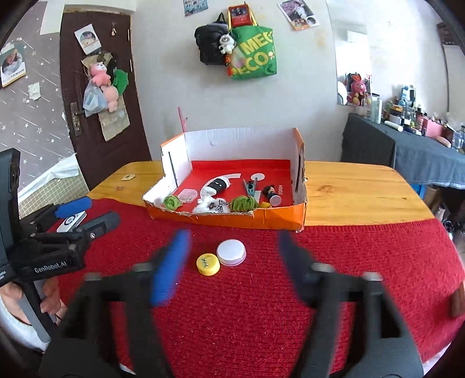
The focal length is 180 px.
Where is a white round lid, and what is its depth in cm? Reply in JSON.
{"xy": [231, 251], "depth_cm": 22.8}
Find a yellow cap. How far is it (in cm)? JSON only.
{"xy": [207, 263], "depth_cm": 21.3}
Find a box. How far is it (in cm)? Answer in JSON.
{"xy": [194, 156], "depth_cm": 46.4}
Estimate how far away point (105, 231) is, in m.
0.134
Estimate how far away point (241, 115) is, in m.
1.315
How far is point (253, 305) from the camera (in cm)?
16.7
